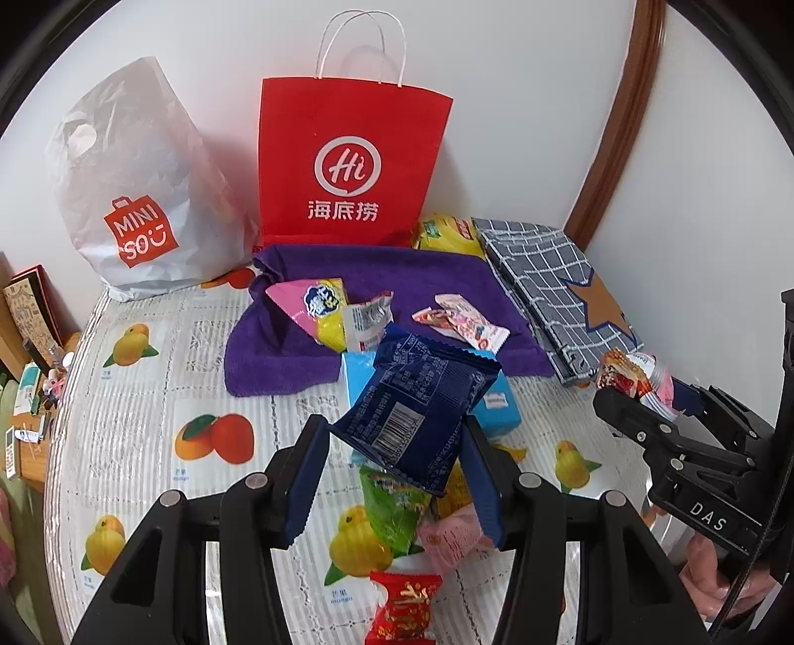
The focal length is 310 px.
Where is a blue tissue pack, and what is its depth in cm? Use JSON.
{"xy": [403, 419], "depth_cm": 11.2}
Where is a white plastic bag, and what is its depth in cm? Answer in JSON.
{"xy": [147, 207], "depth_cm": 23.8}
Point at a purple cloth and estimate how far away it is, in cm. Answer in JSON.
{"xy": [271, 356], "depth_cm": 28.4}
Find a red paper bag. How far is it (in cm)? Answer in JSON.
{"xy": [348, 151], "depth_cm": 31.8}
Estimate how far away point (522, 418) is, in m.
0.326
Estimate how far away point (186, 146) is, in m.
0.225
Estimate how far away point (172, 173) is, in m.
0.226
